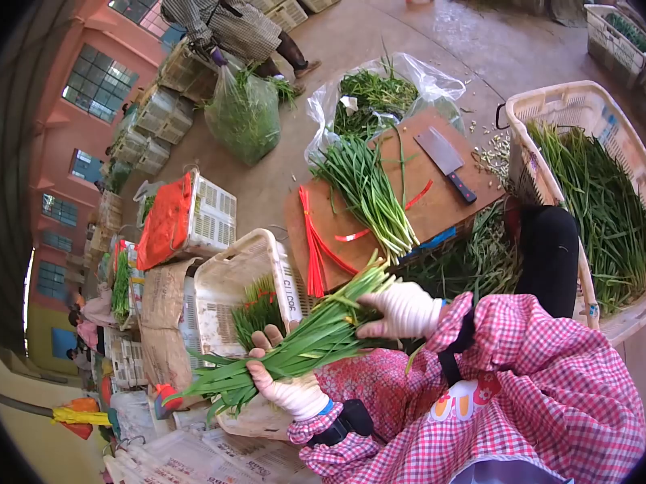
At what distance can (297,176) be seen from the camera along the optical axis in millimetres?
1346

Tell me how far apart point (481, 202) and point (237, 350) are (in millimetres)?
1056

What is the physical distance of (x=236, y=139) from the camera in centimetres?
144.9

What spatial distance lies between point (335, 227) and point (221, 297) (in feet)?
2.182

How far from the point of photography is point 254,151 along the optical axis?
148.9 centimetres

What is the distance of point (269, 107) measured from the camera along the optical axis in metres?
1.352

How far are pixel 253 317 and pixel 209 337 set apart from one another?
0.214 m

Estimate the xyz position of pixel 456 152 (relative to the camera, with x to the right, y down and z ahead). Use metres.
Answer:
(0.363, -0.243, 0.580)

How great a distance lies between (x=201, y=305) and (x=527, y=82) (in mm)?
1999

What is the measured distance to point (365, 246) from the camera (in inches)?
26.52

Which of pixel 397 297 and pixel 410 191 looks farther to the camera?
pixel 410 191

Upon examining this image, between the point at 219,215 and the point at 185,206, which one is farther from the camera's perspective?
the point at 219,215

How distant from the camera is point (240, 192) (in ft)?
5.335

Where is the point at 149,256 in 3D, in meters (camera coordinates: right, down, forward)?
(-1.081, 0.094, 1.269)

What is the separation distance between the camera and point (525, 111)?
483 mm

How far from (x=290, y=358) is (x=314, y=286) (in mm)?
371

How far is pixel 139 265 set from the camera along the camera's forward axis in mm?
1338

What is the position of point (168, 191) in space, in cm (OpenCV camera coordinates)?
(-98.7, -31.4, 134.6)

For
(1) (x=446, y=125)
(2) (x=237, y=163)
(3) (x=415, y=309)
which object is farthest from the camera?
(2) (x=237, y=163)

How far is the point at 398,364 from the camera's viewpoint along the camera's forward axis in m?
0.483

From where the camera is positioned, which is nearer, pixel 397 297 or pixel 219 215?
pixel 397 297

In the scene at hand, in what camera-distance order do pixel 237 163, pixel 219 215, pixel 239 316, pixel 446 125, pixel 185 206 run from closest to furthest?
1. pixel 446 125
2. pixel 239 316
3. pixel 185 206
4. pixel 219 215
5. pixel 237 163

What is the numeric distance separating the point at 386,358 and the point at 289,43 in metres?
1.840
